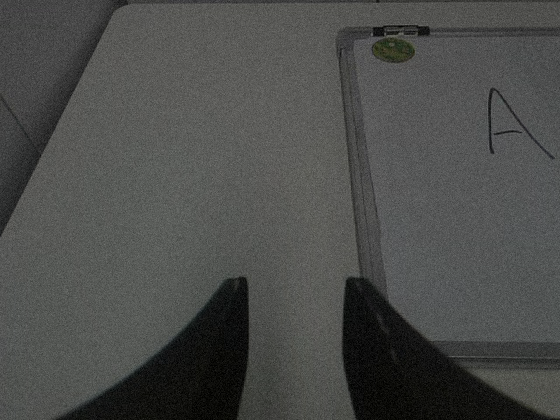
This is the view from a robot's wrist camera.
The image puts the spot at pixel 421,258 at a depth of thirty-nine centimetres.
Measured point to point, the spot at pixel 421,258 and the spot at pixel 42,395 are thirty-three centimetres apart.
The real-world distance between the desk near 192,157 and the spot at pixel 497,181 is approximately thirty-three centimetres.
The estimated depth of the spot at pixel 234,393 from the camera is ten centimetres.
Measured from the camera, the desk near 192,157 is forty-eight centimetres away.
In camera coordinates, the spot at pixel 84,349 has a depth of thirty-five centimetres.
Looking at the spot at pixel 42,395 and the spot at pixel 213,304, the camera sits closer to the spot at pixel 213,304.
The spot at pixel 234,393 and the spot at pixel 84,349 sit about thirty centimetres from each other.
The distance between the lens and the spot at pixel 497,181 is forty-five centimetres.
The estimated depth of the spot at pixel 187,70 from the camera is fifty-nine centimetres.
